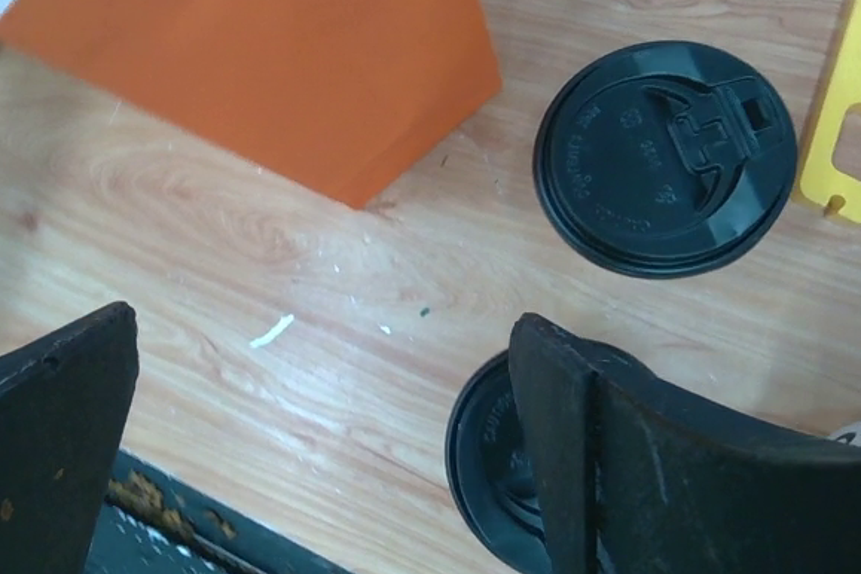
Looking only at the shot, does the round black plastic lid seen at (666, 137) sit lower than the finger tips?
No.

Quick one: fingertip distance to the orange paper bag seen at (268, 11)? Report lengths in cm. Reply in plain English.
The distance separating the orange paper bag seen at (268, 11) from the fingertips is 9.4 centimeters.

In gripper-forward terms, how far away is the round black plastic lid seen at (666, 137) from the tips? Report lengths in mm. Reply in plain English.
Looking down the gripper's axis, the fingertips are behind the round black plastic lid seen at (666, 137) by 95 millimeters.

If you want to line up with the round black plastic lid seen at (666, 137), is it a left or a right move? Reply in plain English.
To grasp the round black plastic lid seen at (666, 137), the jaws have to slide right.

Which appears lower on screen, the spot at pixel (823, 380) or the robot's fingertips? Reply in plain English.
The spot at pixel (823, 380) is lower in the picture.

